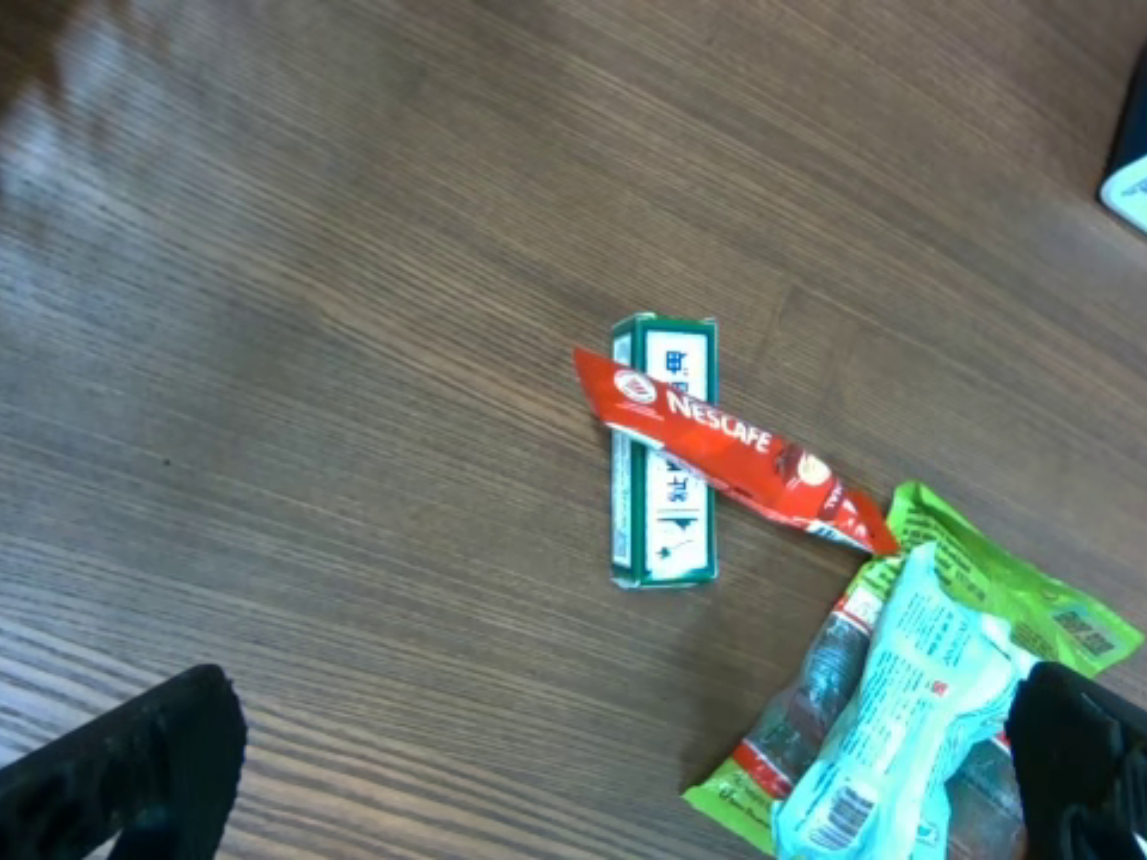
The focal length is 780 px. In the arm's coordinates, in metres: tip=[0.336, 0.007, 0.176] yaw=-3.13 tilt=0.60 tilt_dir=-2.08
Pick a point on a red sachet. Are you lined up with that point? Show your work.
Red sachet: pixel (749, 462)
Where the gripper would land if lowered straight down: (453, 554)
Offset right in the image ≈ 0.101 m
Offset up in the image ≈ 0.035 m
Image right, in the arm's axes = (cos(yaw), sin(yaw)) = (cos(-3.13), sin(-3.13)) = (-1.000, -0.012)
Image up, in the arm's axes = (-sin(yaw), cos(yaw)) = (0.012, -1.000)
Move = offset right · image right + offset up · image up = 0.101 · (-1.000, -0.012) + 0.035 · (0.012, -1.000) = (-0.101, -0.036) m
Goal = tip + move = (0.336, 0.007) + (-0.101, -0.036) = (0.235, -0.029) m
Length of the move = √((-0.101)² + (-0.036)²) = 0.107 m
Lined up (within 0.02 m)? 0.107 ≥ 0.02, so no
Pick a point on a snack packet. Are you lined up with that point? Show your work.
Snack packet: pixel (1071, 631)
Where the gripper would land if lowered straight down: (453, 554)
Offset right in the image ≈ 0.267 m
Offset up in the image ≈ -0.038 m
Image right, in the arm's axes = (cos(yaw), sin(yaw)) = (cos(-3.13), sin(-3.13)) = (-1.000, -0.012)
Image up, in the arm's axes = (-sin(yaw), cos(yaw)) = (0.012, -1.000)
Move = offset right · image right + offset up · image up = 0.267 · (-1.000, -0.012) + (-0.038) · (0.012, -1.000) = (-0.267, 0.035) m
Goal = tip + move = (0.336, 0.007) + (-0.267, 0.035) = (0.069, 0.042) m
Length of the move = √((-0.267)² + 0.035²) = 0.269 m
Lined up (within 0.02 m)? 0.269 ≥ 0.02, so no
